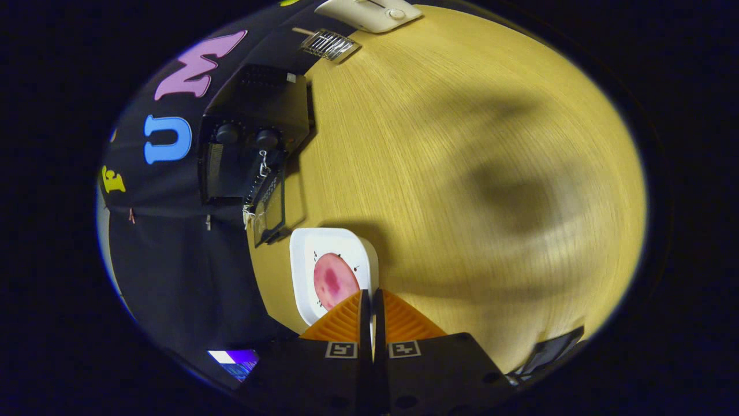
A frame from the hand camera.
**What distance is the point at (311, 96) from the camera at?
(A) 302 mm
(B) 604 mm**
A

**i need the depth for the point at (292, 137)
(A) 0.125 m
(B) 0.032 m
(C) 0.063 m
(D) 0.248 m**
D

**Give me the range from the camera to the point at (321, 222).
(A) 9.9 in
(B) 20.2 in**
A

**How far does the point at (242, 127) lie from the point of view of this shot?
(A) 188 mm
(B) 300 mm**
A

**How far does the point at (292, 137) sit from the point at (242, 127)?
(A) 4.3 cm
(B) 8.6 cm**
B

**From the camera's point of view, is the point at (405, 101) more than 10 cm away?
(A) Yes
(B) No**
A

